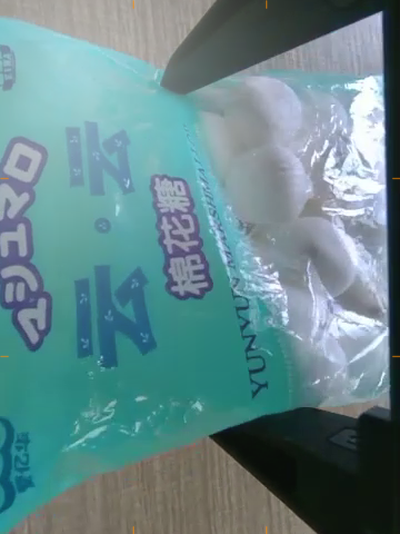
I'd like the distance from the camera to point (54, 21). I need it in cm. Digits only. 11.9
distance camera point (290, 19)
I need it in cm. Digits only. 8.5
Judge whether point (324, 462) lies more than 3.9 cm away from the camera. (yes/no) yes
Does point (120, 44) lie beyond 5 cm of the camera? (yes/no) yes
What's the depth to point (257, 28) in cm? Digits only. 8.8
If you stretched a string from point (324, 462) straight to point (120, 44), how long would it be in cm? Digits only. 13.9
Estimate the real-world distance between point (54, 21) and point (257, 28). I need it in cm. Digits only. 7.3
